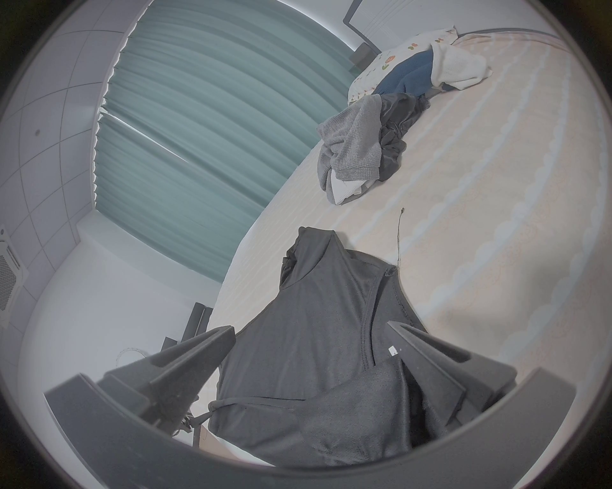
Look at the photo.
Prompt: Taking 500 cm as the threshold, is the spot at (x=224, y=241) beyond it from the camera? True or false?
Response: false

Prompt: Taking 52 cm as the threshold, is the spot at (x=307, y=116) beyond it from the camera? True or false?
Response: true

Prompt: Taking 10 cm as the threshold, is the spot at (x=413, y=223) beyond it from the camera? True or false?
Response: true

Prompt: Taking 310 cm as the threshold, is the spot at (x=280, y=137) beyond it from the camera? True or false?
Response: false

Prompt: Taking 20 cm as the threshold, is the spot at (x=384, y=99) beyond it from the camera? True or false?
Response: true

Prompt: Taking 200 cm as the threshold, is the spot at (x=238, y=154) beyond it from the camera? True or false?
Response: false

